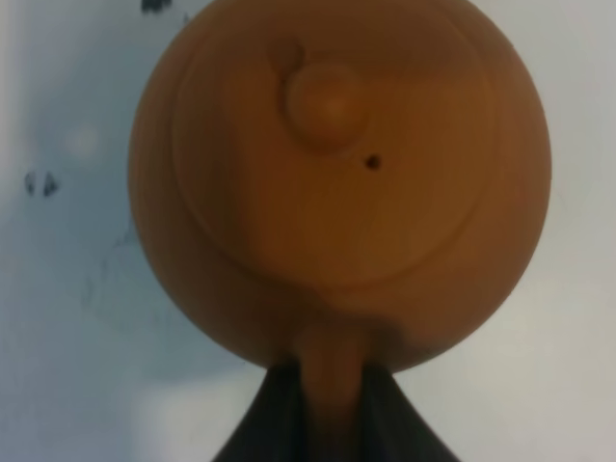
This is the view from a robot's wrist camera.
Looking through the camera, pixel x=584, y=81 is about 6.7 in away.
Looking through the camera, pixel x=63, y=151 is about 7.1 in away.
The estimated depth of pixel x=552, y=414 from the camera is 6.9 in.
Checking pixel x=248, y=249 against pixel x=571, y=288, the farther from the camera turns out to be pixel x=571, y=288.
Measured in 3D, the distance from pixel x=248, y=249 to pixel x=63, y=151 is 3.8 in.
The picture puts pixel x=500, y=25 at a depth of 6.8 in.
